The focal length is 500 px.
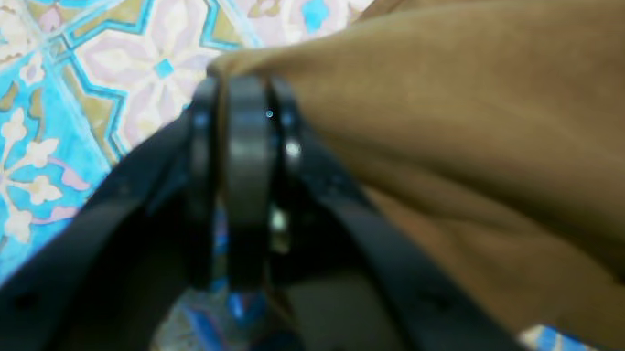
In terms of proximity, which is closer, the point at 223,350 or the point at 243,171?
the point at 243,171

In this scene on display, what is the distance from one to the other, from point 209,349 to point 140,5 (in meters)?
0.161

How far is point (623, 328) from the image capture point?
0.212 metres

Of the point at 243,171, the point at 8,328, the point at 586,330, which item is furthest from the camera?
the point at 586,330

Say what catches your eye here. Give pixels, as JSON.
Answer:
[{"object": "shirt", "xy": [355, 84]}]

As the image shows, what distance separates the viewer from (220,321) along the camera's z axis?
213mm

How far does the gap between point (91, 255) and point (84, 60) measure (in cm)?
18.5

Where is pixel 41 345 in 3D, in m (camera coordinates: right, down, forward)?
(-0.030, 0.019, 0.053)

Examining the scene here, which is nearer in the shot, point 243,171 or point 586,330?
point 243,171

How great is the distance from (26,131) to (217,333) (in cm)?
12.7

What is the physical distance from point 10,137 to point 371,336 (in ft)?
0.689

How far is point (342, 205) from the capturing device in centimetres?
8.3

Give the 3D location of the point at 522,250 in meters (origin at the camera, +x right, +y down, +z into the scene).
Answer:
(0.078, 0.028, 0.203)

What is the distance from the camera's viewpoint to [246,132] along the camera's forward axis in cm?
9.6

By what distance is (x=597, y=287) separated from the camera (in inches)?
8.25

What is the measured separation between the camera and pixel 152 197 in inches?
3.22

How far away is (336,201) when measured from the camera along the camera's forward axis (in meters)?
0.084

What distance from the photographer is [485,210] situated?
197 mm
